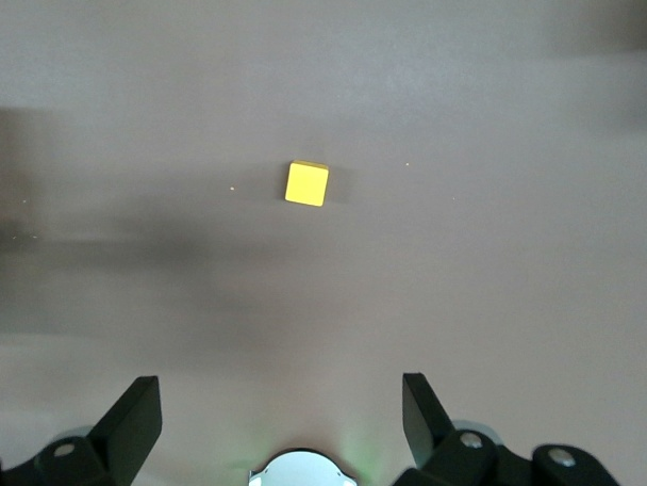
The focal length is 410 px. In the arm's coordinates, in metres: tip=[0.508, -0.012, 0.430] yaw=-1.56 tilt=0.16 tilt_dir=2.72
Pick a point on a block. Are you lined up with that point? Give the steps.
Block: at (307, 183)
Going straight down, the gripper lands at: (317, 202)
Offset right in the image ≈ -0.013 m
Offset up in the image ≈ 0.023 m
Image right, in the arm's axes = (cos(yaw), sin(yaw)) = (cos(-1.56), sin(-1.56)) = (0.011, -1.000)
Image up, in the arm's axes = (-sin(yaw), cos(yaw)) = (1.000, 0.011)
Move = offset right · image right + offset up · image up = -0.013 · (0.011, -1.000) + 0.023 · (1.000, 0.011) = (0.023, 0.013) m
New position = tip + move = (0.508, -0.012) + (0.023, 0.013) = (0.531, 0.001) m
Length of the move = √(0.023² + 0.013²) = 0.026 m
Lined up (within 0.02 m)? 0.026 ≥ 0.02, so no
